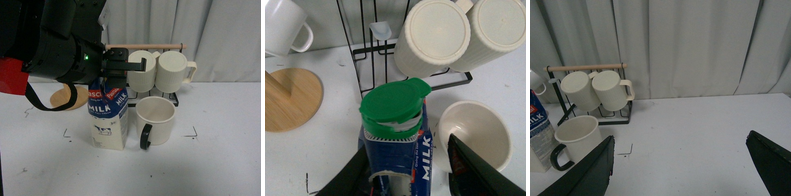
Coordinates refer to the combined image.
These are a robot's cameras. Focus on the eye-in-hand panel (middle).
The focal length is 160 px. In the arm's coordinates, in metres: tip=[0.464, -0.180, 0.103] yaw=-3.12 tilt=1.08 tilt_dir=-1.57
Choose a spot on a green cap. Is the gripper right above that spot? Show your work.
Green cap: at (393, 102)
Spot straight below the gripper: (409, 134)
Error right in the image ~ -0.013 m
Error up in the image ~ 0.002 m
Image right, in the arm's axes = (cos(yaw), sin(yaw)) = (cos(-3.12), sin(-3.12)) = (-1.000, -0.022)
Image up, in the arm's axes = (-sin(yaw), cos(yaw)) = (0.022, -1.000)
Move = error right * image right + error up * image up = -0.013 * (-1.000, -0.022) + 0.002 * (0.022, -1.000) = (0.013, -0.002) m
New position = tip + move = (0.464, -0.180) + (0.013, -0.002) = (0.477, -0.182) m
Length of the move = sqrt(0.013**2 + (-0.002)**2) = 0.013 m
Lined up (within 0.02 m)? 0.013 < 0.02, so yes
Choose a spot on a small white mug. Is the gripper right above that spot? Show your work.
Small white mug: at (283, 24)
Spot straight below the gripper: (409, 134)
Error right in the image ~ -0.141 m
Error up in the image ~ 0.138 m
Image right, in the arm's axes = (cos(yaw), sin(yaw)) = (cos(-3.12), sin(-3.12)) = (-1.000, -0.022)
Image up, in the arm's axes = (-sin(yaw), cos(yaw)) = (0.022, -1.000)
Move = error right * image right + error up * image up = -0.141 * (-1.000, -0.022) + 0.138 * (0.022, -1.000) = (0.144, -0.135) m
New position = tip + move = (0.464, -0.180) + (0.144, -0.135) = (0.608, -0.315) m
Length of the move = sqrt(0.144**2 + (-0.135)**2) = 0.197 m
Lined up (within 0.02 m)? 0.197 >= 0.02, so no
